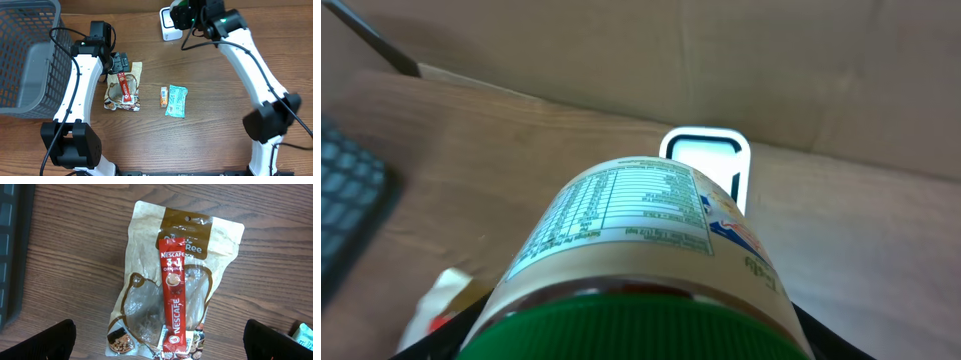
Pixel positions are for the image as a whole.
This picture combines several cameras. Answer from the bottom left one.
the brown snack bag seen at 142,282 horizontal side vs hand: left
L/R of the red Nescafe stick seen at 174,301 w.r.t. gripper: right
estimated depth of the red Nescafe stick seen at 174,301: 0.207 metres
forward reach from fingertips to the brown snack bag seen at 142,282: 0.125 metres
